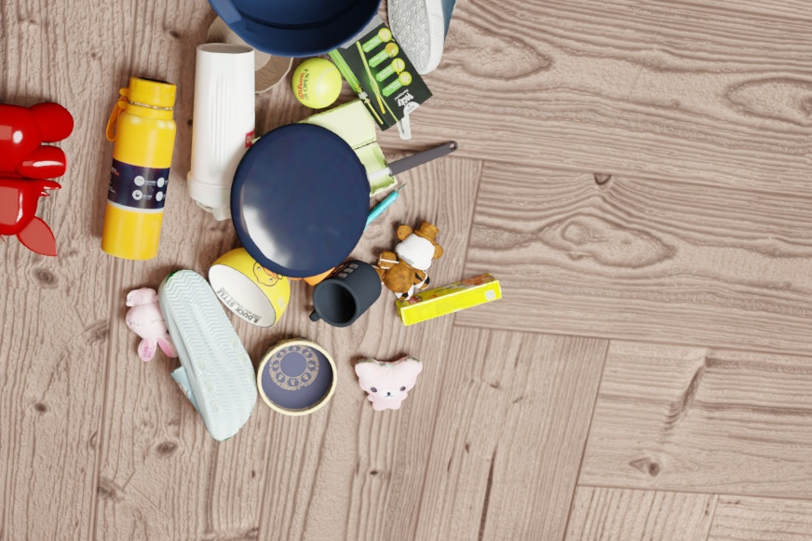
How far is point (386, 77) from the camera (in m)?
1.115
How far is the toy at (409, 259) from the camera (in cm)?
121.0
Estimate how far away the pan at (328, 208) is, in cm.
112.5
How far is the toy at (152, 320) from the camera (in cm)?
119.8
